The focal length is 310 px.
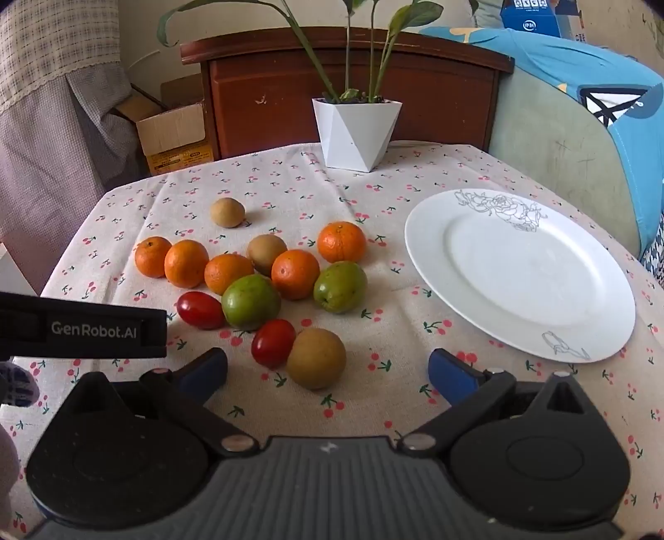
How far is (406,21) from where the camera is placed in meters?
0.269

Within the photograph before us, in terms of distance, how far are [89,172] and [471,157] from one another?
1.928 ft

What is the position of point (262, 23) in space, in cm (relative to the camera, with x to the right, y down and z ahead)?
(-15.6, -61.1, 54.1)

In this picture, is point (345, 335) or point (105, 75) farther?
point (105, 75)

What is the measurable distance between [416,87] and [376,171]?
16.5cm

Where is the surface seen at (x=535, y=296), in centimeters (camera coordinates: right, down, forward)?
(14.2, 1.2, 17.7)

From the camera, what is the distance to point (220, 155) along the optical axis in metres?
0.386

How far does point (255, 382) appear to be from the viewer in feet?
0.472

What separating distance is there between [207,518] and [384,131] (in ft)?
1.182

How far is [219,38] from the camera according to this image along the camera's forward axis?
0.861 ft

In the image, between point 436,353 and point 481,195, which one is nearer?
point 436,353

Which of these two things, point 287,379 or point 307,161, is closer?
point 287,379

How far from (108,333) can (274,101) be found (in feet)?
1.184

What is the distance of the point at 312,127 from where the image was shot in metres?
0.383

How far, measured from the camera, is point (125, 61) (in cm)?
50.0

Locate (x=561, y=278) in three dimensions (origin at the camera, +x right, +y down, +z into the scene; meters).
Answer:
(0.179, 0.000, 0.187)

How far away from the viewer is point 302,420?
0.129m

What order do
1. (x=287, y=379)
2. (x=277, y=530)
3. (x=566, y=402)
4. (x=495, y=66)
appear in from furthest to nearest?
(x=495, y=66) > (x=287, y=379) > (x=566, y=402) > (x=277, y=530)

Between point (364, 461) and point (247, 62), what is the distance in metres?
0.405

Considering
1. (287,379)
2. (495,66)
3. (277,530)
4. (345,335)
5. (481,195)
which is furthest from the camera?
(495,66)

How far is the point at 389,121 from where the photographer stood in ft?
1.028

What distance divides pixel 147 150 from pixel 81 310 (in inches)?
19.25

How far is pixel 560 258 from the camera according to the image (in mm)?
203
